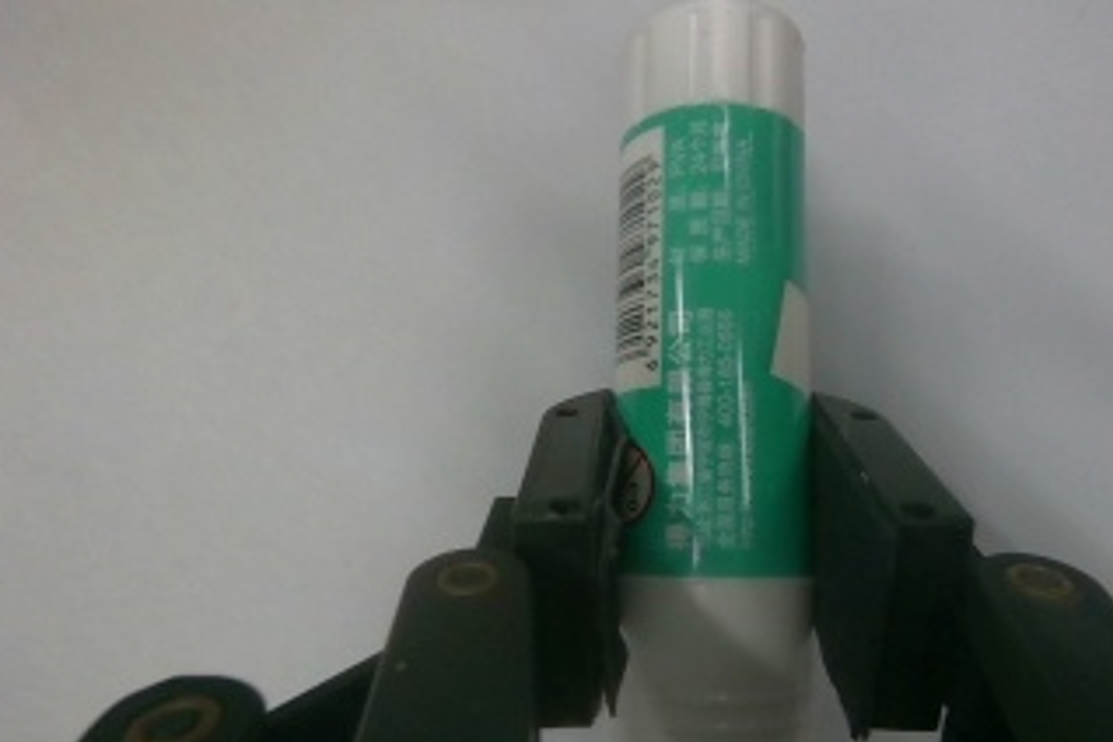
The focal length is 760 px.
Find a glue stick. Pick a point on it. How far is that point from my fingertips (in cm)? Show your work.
Where the fingertips would meet: at (692, 477), depth: about 11.2 cm
Glue stick: at (712, 299), depth: about 9.4 cm
Forward = object depth - fingertip depth = 9.4 - 11.2 = -1.8 cm
Right of the fingertips: about 0.1 cm
Down from the fingertips: about -2.3 cm
Distance = sqrt(forward^2 + right^2 + down^2) = sqrt((-1.8)^2 + 0.1^2 + (-2.3)^2) = 2.9 cm
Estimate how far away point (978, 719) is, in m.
0.07
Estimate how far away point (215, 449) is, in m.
0.14
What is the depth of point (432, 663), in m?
0.06
